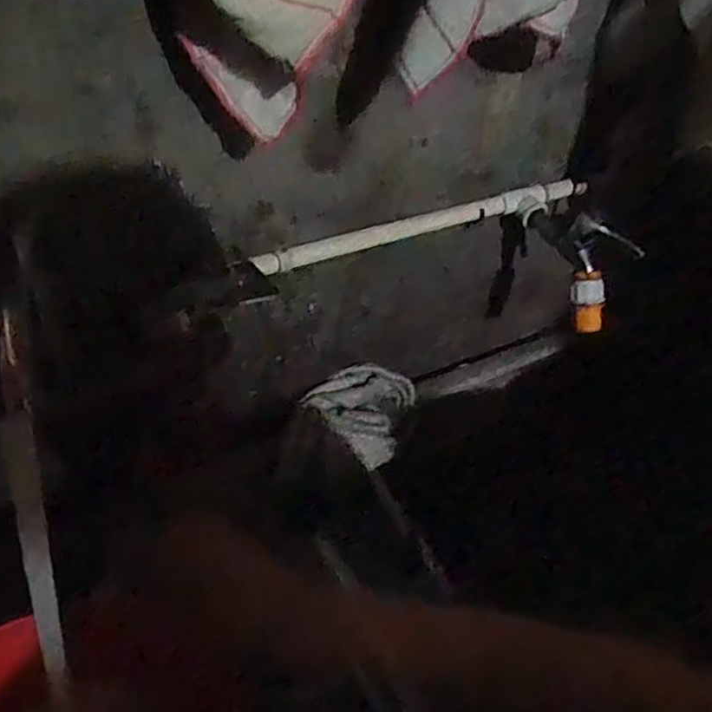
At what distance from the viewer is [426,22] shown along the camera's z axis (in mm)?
478

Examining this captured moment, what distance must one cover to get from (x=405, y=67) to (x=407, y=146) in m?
0.186

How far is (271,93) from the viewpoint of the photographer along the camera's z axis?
48.4 centimetres

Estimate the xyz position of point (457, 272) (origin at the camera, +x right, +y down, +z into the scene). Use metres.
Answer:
(0.121, -0.101, 0.832)

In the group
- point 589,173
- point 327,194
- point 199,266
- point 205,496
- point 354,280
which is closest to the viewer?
point 205,496

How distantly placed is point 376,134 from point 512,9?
0.577ft

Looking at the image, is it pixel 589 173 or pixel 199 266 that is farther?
pixel 589 173

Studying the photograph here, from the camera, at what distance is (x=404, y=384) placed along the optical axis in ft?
2.693

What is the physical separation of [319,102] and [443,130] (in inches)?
5.95

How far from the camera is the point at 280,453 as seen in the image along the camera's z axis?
2.403 ft

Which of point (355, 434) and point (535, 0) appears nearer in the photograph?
point (535, 0)

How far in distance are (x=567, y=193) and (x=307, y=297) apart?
1.153 feet

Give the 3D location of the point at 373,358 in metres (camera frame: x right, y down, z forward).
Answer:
(0.020, 0.003, 0.829)

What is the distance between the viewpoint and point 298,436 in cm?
73.8

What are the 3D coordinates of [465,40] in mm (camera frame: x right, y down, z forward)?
(78, -226, 487)

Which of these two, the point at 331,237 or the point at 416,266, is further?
the point at 416,266

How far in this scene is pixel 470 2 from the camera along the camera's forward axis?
0.474 m

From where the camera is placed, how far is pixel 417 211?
0.723 meters

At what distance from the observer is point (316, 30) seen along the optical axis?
1.364 feet

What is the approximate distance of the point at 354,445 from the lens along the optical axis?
2.516 feet

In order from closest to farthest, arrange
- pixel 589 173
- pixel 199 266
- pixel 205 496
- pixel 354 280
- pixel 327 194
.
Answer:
pixel 205 496, pixel 199 266, pixel 327 194, pixel 354 280, pixel 589 173

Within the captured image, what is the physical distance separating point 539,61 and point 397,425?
0.424 m

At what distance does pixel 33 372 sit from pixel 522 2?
0.443 metres
